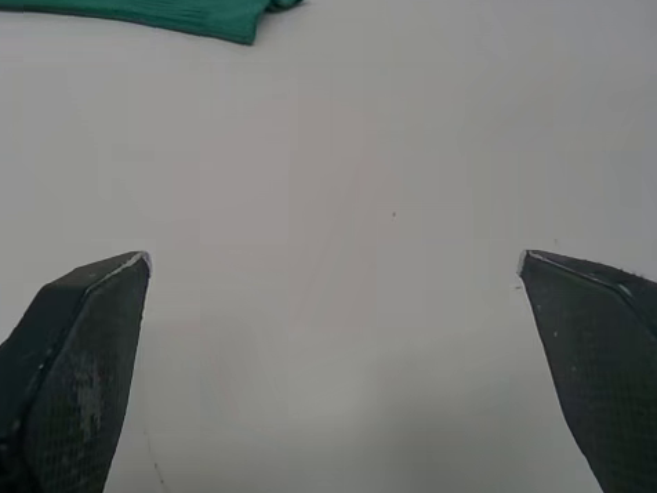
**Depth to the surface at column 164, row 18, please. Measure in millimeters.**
228mm

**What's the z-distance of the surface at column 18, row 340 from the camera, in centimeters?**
6.3cm

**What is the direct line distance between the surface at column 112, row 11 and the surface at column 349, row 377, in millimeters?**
190mm

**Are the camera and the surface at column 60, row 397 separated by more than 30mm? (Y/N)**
Y

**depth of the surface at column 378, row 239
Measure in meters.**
0.171m

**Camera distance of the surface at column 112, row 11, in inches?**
8.9in

